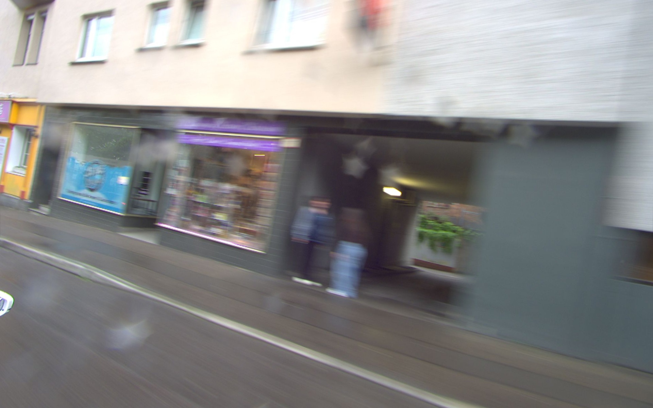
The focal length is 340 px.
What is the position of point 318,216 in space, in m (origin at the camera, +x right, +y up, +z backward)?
(-0.18, -0.07, -6.86)

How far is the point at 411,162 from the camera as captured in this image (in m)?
8.85

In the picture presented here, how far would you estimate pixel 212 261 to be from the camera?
7.56 metres

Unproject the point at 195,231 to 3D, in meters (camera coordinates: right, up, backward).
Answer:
(-3.32, -0.44, -8.41)

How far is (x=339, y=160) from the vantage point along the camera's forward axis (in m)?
8.61

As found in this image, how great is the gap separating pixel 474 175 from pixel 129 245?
8888 mm

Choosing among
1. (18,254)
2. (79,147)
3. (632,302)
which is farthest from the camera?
(79,147)

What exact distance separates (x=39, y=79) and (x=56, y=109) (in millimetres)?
1885

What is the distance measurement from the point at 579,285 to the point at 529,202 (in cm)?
126

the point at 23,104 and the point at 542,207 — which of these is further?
the point at 23,104

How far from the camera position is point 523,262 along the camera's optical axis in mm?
4912

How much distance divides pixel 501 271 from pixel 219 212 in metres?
7.09

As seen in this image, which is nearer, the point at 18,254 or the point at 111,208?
the point at 18,254

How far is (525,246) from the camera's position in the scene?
4.91 metres

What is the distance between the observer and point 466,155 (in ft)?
23.4

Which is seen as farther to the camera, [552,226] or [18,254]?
[18,254]

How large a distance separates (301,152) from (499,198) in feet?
12.6

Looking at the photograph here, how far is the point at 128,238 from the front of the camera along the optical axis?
8889mm

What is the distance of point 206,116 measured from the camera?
26.2ft

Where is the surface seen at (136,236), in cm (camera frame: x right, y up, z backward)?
(-530, -64, -930)

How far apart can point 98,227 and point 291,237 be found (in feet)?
20.7

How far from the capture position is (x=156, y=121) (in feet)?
28.9

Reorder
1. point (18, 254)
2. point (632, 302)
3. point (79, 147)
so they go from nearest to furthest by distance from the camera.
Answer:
point (632, 302), point (18, 254), point (79, 147)
